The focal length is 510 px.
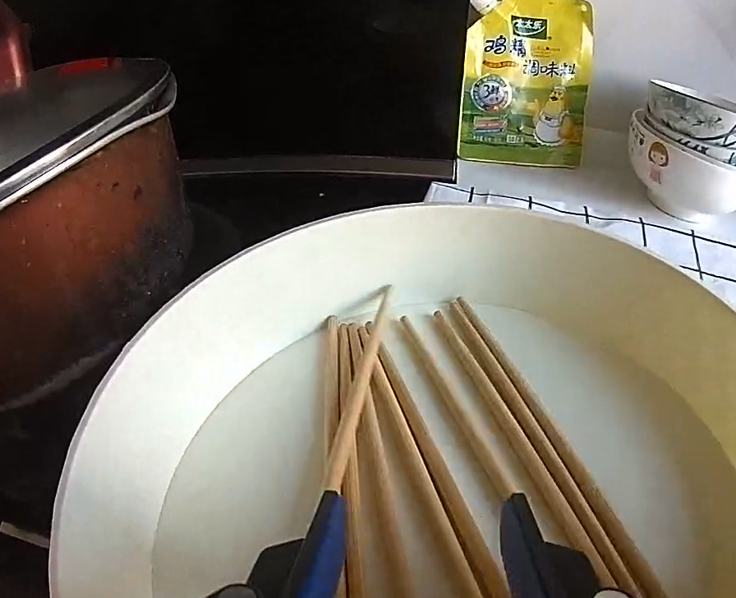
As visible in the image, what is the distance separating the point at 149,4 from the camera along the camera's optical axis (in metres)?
0.367

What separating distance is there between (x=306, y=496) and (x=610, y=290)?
17.5 centimetres

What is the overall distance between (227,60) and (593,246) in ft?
1.134

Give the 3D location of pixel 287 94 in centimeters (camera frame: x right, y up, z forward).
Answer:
(-7.4, 18.2, 41.7)

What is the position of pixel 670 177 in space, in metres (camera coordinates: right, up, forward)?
(0.250, 0.113, 0.365)

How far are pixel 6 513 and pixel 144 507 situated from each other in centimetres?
11.0

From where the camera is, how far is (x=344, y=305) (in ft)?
0.834

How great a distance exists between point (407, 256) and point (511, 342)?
0.068 metres

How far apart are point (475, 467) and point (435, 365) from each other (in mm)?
55

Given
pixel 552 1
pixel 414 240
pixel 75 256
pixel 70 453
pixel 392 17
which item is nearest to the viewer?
pixel 70 453

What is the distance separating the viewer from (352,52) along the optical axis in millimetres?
385

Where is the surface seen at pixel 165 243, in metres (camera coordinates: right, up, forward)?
(-0.091, 0.027, 0.214)

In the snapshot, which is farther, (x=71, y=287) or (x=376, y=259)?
(x=376, y=259)

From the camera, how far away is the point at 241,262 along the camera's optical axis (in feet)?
0.698

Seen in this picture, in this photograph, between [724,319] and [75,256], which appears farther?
[724,319]

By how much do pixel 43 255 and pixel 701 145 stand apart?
0.437m

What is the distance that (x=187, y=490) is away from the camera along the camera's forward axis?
0.625ft

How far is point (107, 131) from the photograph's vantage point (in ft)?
0.517

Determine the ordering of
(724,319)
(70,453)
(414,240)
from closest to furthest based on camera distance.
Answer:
(70,453)
(724,319)
(414,240)

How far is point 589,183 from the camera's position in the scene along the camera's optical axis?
1.444 ft

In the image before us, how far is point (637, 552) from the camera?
0.515 ft

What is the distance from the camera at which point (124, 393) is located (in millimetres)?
170

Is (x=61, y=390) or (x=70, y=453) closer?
(x=70, y=453)
